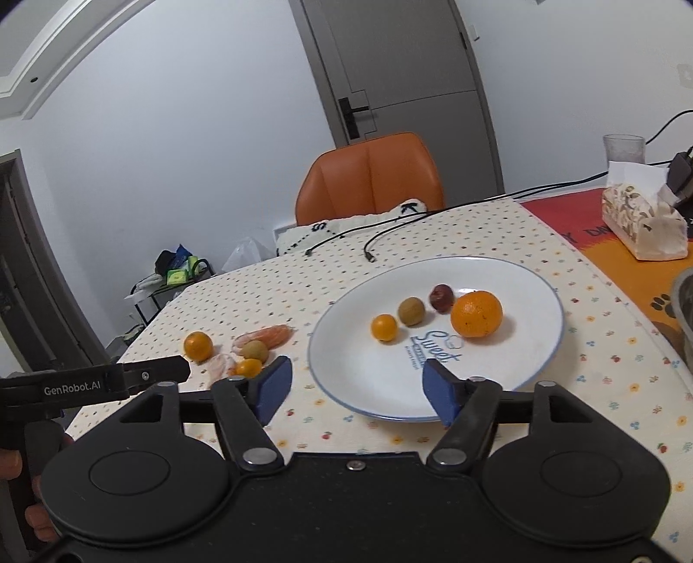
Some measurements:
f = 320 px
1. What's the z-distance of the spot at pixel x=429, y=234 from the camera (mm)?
513
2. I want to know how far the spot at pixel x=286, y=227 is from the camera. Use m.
1.845
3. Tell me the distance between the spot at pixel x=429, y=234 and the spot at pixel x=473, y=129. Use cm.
141.8
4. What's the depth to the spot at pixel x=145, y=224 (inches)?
72.2
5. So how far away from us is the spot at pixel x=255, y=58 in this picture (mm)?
1402
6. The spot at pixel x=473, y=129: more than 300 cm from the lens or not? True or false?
false
